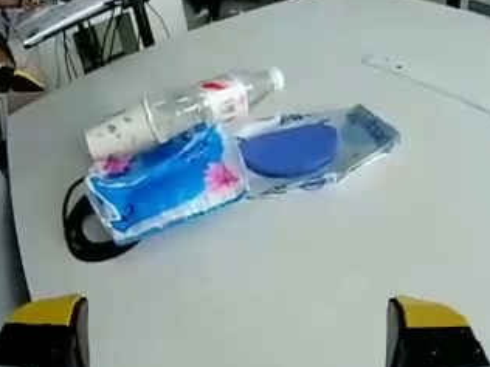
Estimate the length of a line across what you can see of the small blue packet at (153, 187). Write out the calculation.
Actual size ~ 14.0 cm
Endpoints: (95, 208), (240, 158)
Apparent size = sqrt((240 - 95)**2 + (208 - 158)**2) = 153 px
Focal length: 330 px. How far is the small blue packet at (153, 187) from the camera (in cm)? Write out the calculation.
Distance = focal length * actual size / apparent size = 330 * 14.0 / 153 = 30.2 cm
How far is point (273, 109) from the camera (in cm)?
43.4
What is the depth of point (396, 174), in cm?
30.3
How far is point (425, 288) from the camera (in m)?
0.203
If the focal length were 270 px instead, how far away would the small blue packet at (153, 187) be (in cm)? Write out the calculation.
Distance = focal length * actual size / apparent size = 270 * 14.0 / 153 = 24.7 cm
